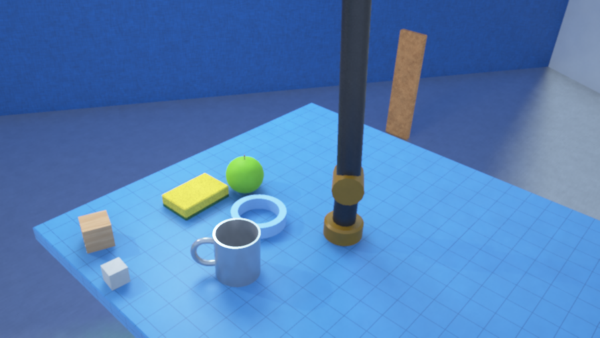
Operator: The cube at <96, 231> is how far from the camera? Use cm. Answer in JSON.
Robot: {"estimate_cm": 83.9}
Operator: Point <81, 288> is how far from the camera? Use cm. Answer in JSON.
Robot: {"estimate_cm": 203.2}
Operator: The sponge at <195, 196> is how far from the camera? Use cm. Answer in JSON.
Robot: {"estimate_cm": 95.7}
Operator: The mug at <233, 259> is how far from the camera? Use cm. Answer in JSON.
Robot: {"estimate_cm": 77.0}
Operator: Point <351, 194> is how far from the camera? Use cm. Answer in JSON.
Robot: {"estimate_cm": 83.7}
Operator: Point <354, 239> is how far from the camera? Use cm. Answer in JSON.
Robot: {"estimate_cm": 88.6}
Operator: So how much further back is point <424, 200> than point <214, 245>, then? Use cm. Answer in JSON.
Robot: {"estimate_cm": 23.9}
